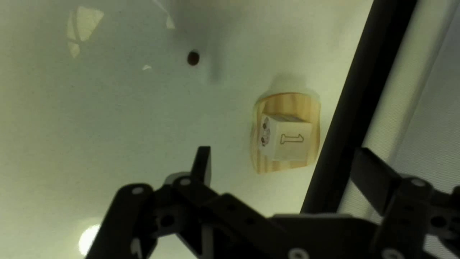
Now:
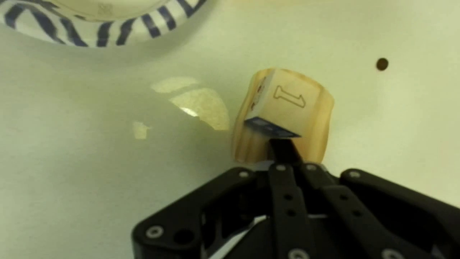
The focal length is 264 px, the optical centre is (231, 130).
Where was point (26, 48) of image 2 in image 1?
out of view
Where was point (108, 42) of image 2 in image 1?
out of view
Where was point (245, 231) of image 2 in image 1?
on the gripper
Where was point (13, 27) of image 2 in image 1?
out of view
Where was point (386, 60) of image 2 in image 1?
[196, 54]
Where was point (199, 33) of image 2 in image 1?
out of view
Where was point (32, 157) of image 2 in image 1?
out of view
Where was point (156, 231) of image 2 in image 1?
on the gripper
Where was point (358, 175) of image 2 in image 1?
on the gripper
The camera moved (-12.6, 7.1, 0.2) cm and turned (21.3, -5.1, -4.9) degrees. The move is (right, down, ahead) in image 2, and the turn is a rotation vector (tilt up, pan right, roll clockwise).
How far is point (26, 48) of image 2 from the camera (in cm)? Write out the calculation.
Same point in image 1: out of view, so can't triangulate
Depth ≈ 15.7 cm
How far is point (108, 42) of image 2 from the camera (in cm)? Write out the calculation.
Same point in image 1: out of view, so can't triangulate
Depth ≈ 13.3 cm
